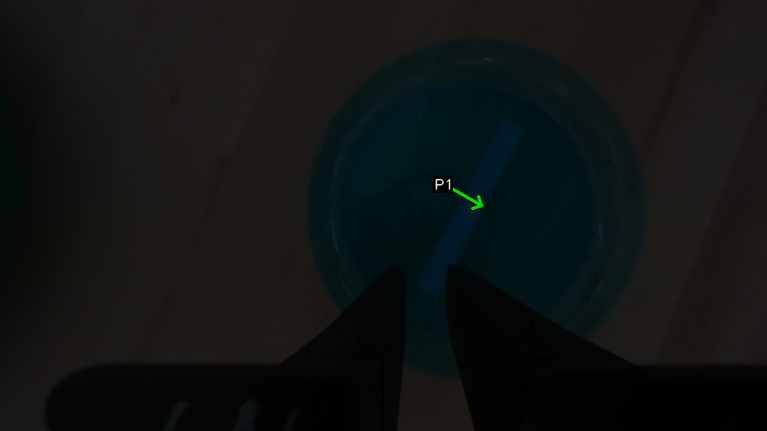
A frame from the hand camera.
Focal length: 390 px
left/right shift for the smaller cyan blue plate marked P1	right: 0.036 metres
